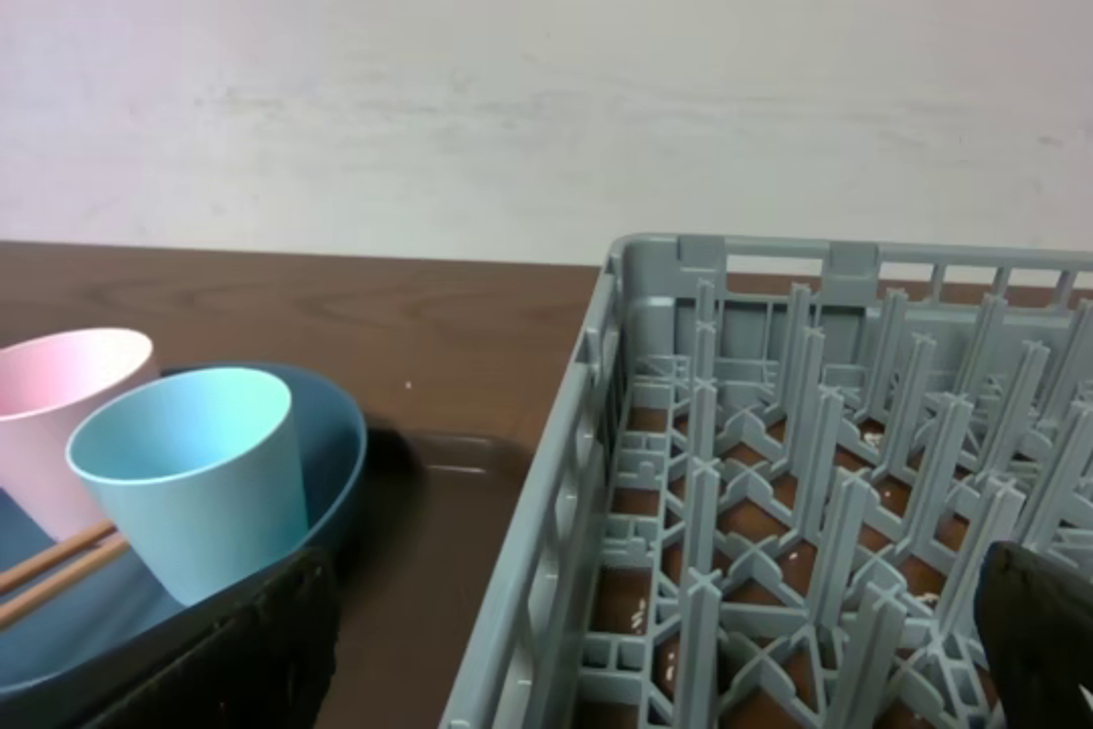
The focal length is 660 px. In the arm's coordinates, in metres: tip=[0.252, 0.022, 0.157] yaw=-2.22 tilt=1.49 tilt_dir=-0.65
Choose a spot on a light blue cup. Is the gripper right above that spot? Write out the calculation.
Light blue cup: pixel (183, 454)
Spot straight below the gripper: below the picture
Error right in the picture ≈ -0.199 m
Error up in the picture ≈ 0.158 m
Picture right, in the arm's axes = (cos(yaw), sin(yaw)) = (cos(-2.22), sin(-2.22)) = (-0.605, -0.797)
Picture up, in the arm's axes = (-sin(yaw), cos(yaw)) = (0.797, -0.605)
Move = error right * picture right + error up * picture up = -0.199 * (-0.605, -0.797) + 0.158 * (0.797, -0.605) = (0.246, 0.063) m
Goal = tip + move = (0.252, 0.022) + (0.246, 0.063) = (0.498, 0.085) m
Length of the move = sqrt(0.246^2 + 0.063^2) = 0.254 m
Lined up (within 0.02 m)? 0.254 >= 0.02, so no
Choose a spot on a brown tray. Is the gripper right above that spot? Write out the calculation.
Brown tray: pixel (442, 478)
Spot straight below the gripper: below the picture
Error right in the picture ≈ -0.113 m
Error up in the picture ≈ 0.218 m
Picture right, in the arm's axes = (cos(yaw), sin(yaw)) = (cos(-2.22), sin(-2.22)) = (-0.605, -0.797)
Picture up, in the arm's axes = (-sin(yaw), cos(yaw)) = (0.797, -0.605)
Move = error right * picture right + error up * picture up = -0.113 * (-0.605, -0.797) + 0.218 * (0.797, -0.605) = (0.242, -0.042) m
Goal = tip + move = (0.252, 0.022) + (0.242, -0.042) = (0.494, -0.020) m
Length of the move = sqrt(0.242^2 + (-0.042)^2) = 0.246 m
Lined up (within 0.02 m)? 0.246 >= 0.02, so no
